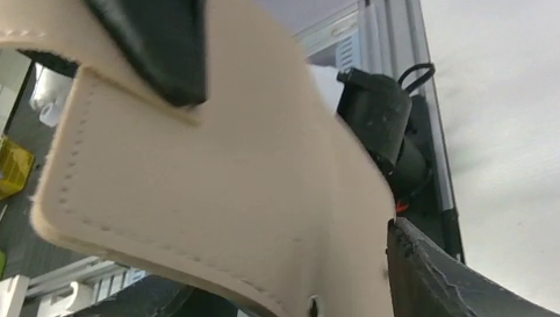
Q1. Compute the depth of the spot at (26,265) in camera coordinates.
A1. I'd say 2813 millimeters.

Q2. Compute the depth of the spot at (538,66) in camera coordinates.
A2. I'd say 487 millimeters.

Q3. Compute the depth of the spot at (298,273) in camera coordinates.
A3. I'd say 127 millimeters.

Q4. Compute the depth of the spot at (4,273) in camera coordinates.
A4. I'd say 2961 millimeters.

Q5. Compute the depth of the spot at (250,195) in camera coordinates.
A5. I'd say 120 millimeters.

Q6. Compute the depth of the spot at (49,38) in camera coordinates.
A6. I'd say 95 millimeters.

